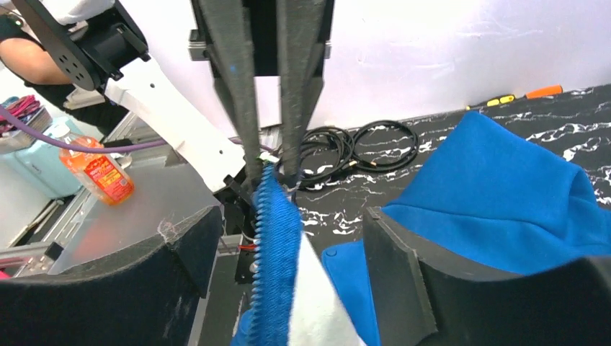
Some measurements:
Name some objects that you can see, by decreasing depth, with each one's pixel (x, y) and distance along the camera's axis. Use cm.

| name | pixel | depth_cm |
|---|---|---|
| light blue box | [39, 164] | 194.9 |
| coiled black cable | [333, 138] | 68.6 |
| orange drink bottle | [100, 174] | 67.2 |
| orange screwdriver | [555, 89] | 63.6 |

